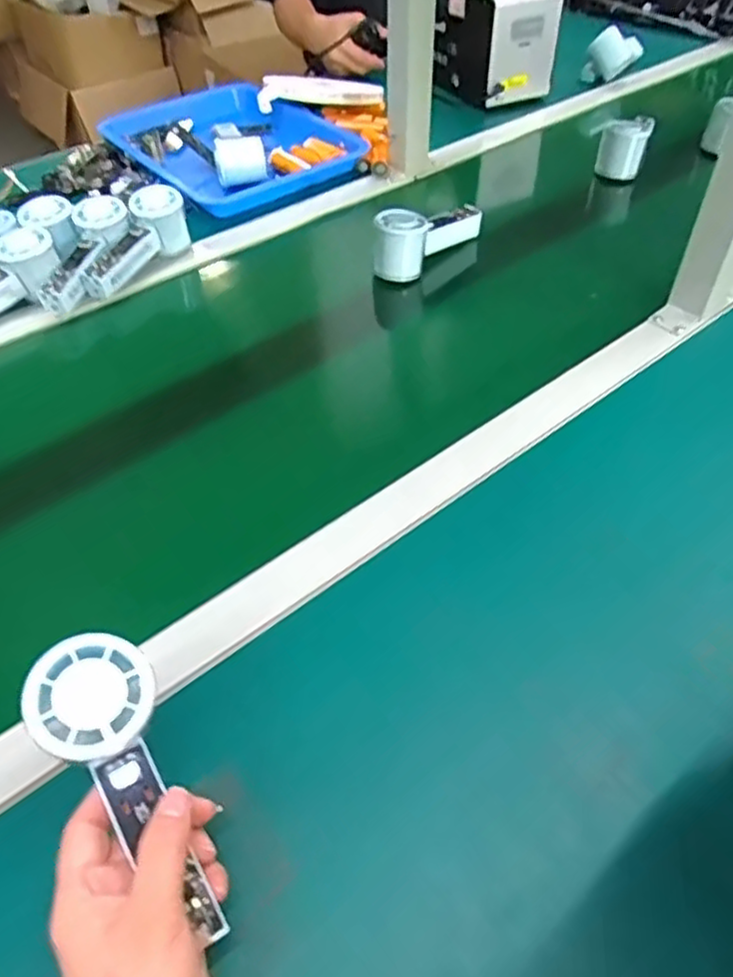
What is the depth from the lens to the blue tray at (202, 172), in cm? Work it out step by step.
Opposite edges: (99, 125), (368, 147)
Actual size parallel to the image plane ≈ 38.0 cm
Size in pixels = sqrt((368 - 99)^2 + (147 - 125)^2) = 270 px
Focal length ≈ 680 px
Depth = focal length * actual size / size in pixels = 680 * 38.0 / 270 = 95.7 cm
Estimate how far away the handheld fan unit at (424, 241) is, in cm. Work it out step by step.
Opposite edges: (373, 227), (481, 227)
Actual size parallel to the image plane ≈ 12.0 cm
Size in pixels = 481 - 373 = 108 px
Depth = focal length * actual size / size in pixels = 680 * 12.0 / 108 = 75.6 cm
